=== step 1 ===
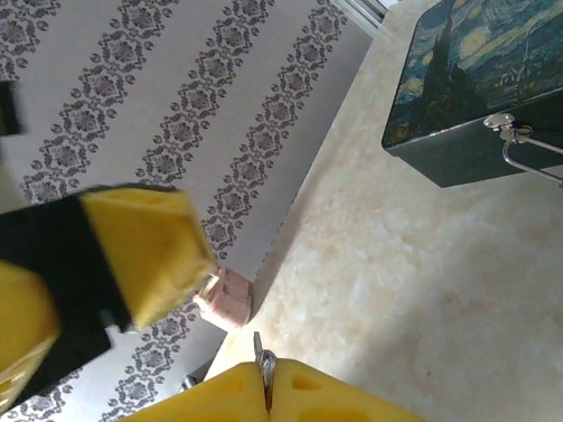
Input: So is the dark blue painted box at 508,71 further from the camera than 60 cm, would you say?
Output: no
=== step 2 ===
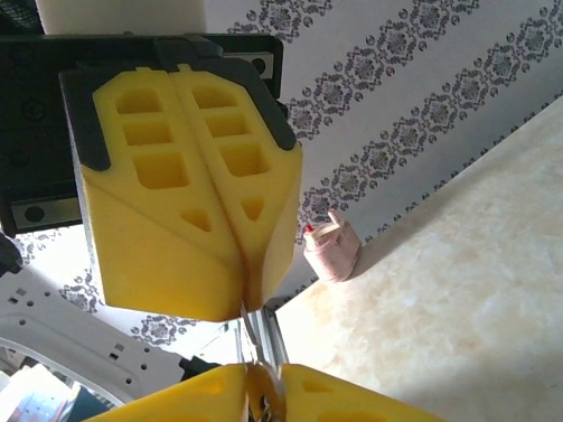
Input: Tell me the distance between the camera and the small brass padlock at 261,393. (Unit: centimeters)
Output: It's about 8.2 cm away.
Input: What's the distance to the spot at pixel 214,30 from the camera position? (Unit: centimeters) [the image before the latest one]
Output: It's about 71.5 cm away.
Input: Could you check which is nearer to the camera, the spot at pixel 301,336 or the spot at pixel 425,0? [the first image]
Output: The spot at pixel 301,336.
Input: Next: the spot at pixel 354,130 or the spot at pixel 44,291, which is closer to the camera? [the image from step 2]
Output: The spot at pixel 44,291, I think.
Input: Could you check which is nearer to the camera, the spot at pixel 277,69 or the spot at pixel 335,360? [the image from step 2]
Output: That's the spot at pixel 277,69.
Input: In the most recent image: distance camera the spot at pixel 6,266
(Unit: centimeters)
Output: 40.2 cm.
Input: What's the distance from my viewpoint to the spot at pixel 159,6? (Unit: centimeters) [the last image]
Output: That's 12.8 cm.
